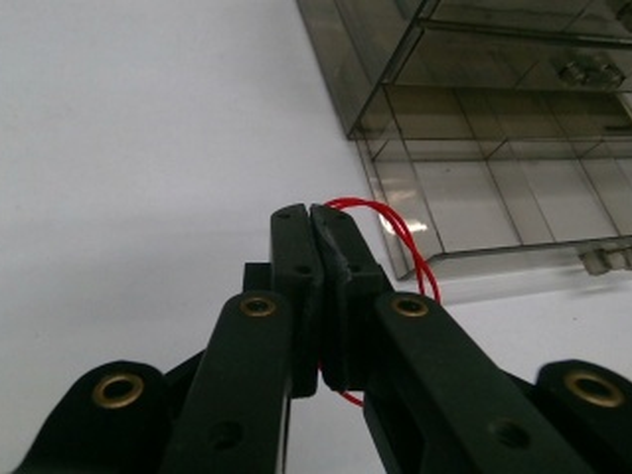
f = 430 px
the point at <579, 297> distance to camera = 22.8 cm
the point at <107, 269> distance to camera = 16.0 cm
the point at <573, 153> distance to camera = 28.0 cm
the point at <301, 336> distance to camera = 8.4 cm
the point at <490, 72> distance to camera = 21.3 cm
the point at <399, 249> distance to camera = 20.6 cm
